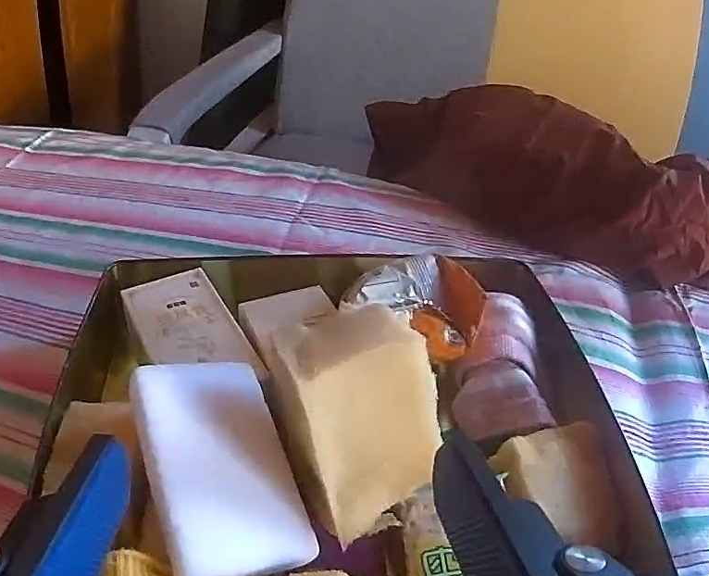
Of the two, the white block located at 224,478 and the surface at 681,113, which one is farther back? The surface at 681,113, by depth.
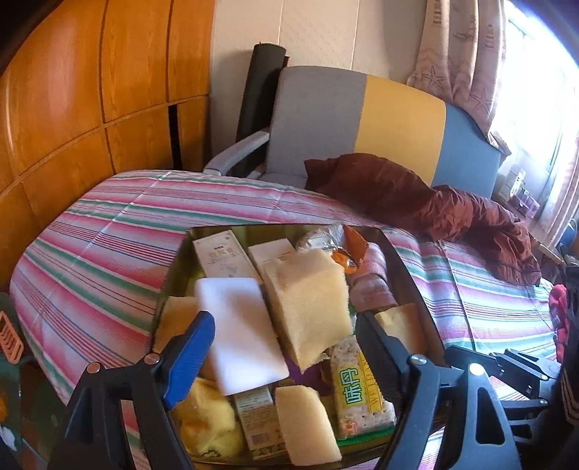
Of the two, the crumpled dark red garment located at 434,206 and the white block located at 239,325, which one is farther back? The crumpled dark red garment, by depth.
